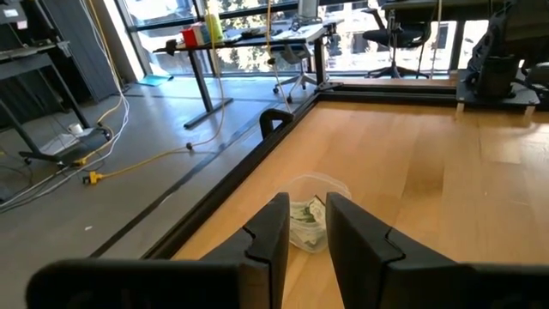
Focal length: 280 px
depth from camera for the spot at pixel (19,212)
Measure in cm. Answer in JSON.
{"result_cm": 195.5}

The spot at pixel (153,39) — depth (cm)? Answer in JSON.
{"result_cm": 415.0}

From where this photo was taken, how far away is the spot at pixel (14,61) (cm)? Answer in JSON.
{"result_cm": 223.9}

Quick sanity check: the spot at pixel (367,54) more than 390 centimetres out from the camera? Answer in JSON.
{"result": false}

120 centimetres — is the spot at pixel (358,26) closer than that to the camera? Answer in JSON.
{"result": false}

